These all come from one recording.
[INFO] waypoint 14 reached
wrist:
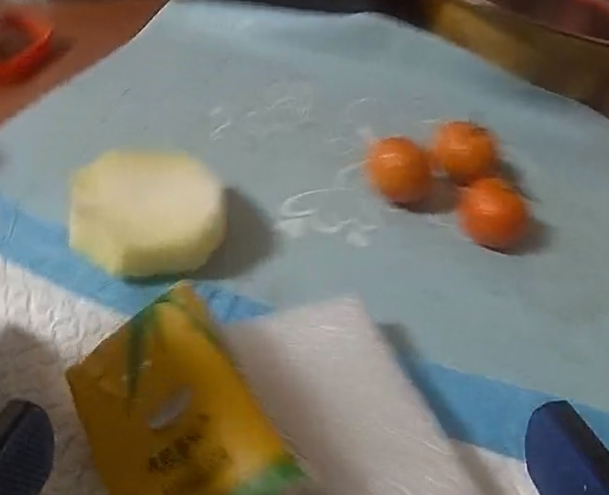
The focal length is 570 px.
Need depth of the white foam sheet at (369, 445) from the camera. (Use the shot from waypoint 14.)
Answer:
Approx. 16.4cm
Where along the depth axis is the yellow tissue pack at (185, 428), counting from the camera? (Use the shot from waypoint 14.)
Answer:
Approx. 14.1cm
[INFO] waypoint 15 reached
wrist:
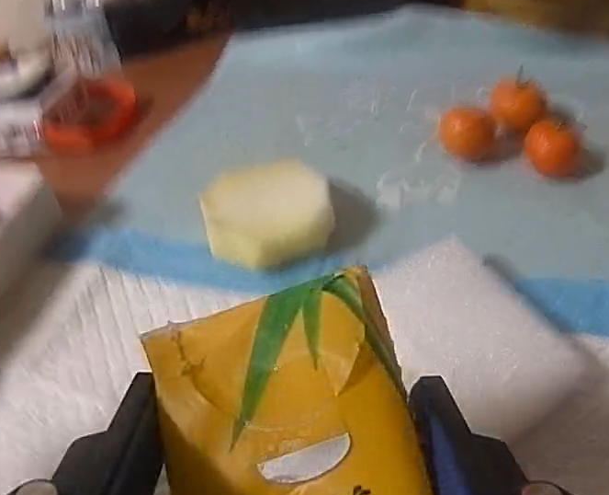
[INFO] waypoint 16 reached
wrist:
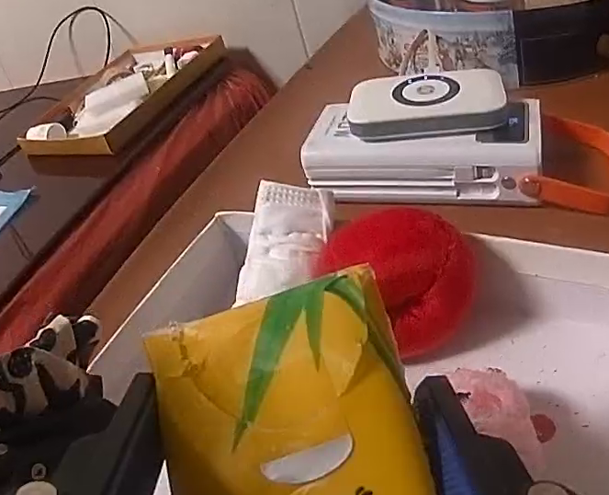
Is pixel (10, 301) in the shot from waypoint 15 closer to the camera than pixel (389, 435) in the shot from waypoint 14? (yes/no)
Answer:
No
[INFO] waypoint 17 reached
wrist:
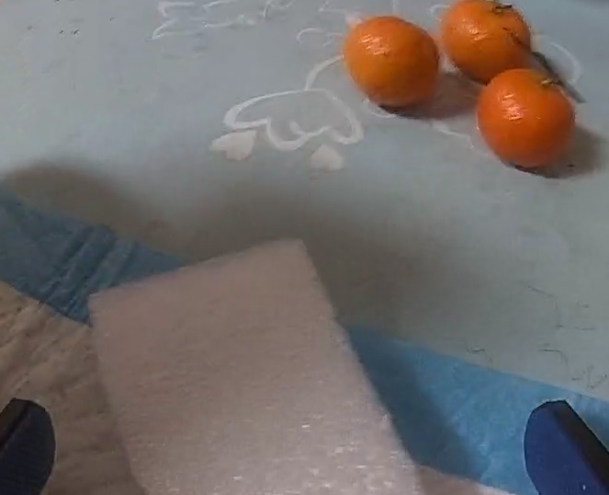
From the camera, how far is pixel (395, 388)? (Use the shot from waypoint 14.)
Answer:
Approx. 18.1cm
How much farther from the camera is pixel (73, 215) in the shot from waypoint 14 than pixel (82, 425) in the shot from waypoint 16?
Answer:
6.7cm
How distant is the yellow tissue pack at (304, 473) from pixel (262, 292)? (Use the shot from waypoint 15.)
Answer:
Approx. 17.9cm
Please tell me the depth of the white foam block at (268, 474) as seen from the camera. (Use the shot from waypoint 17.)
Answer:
Approx. 9.9cm
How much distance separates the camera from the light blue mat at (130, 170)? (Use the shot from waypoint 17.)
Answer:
Approx. 17.1cm
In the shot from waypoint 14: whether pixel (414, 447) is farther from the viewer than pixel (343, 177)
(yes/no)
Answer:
No
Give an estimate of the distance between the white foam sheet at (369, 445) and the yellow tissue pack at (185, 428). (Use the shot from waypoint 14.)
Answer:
Approx. 5.8cm
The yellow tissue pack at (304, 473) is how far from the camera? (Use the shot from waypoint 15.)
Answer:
Approx. 9.5cm
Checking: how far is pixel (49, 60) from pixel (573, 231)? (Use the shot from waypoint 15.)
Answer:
Approx. 41.9cm
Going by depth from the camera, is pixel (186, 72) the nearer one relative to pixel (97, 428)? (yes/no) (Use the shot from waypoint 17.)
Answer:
No
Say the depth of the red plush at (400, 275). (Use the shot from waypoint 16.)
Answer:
Approx. 22.9cm
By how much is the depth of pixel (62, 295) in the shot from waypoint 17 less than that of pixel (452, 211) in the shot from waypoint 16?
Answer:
19.3cm
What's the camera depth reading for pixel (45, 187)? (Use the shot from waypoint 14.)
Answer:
Approx. 25.7cm
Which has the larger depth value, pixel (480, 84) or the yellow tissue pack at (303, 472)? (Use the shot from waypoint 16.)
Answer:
Pixel (480, 84)
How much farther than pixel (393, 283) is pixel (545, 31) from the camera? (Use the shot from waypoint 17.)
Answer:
Approx. 9.5cm
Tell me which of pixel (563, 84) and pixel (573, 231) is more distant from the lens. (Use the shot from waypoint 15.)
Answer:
Pixel (563, 84)
